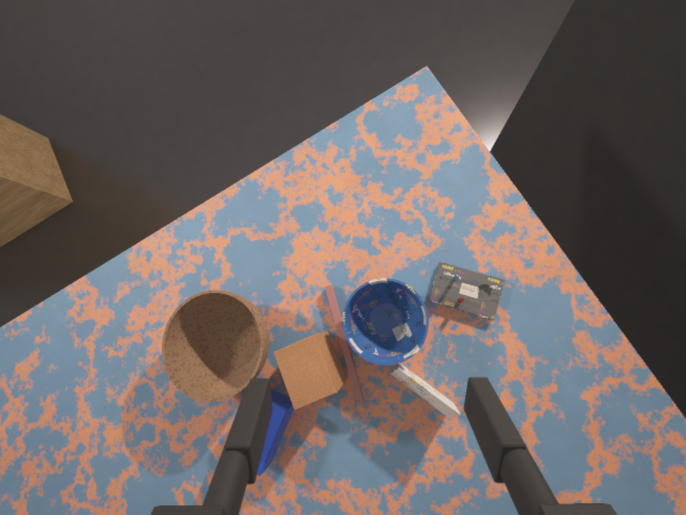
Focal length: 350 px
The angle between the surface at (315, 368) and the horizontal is 0 degrees.
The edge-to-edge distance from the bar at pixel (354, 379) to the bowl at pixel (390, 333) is 1.7 centimeters.
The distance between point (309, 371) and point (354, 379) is 8.0 centimeters.
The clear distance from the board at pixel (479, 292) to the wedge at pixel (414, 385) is 8.4 centimeters.
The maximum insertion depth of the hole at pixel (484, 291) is 0.4 centimeters.
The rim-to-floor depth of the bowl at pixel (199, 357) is 5.5 centimeters.
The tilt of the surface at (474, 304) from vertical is 90 degrees.
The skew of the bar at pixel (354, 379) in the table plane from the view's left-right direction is 74 degrees.
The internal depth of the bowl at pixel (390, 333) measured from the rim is 4.9 centimeters.
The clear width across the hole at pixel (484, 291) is 1.7 centimeters.
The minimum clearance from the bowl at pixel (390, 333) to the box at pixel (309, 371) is 2.7 centimeters.
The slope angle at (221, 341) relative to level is 0 degrees.
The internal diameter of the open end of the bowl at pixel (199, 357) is 12.2 centimeters.
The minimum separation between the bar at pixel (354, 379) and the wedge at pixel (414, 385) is 4.0 centimeters.
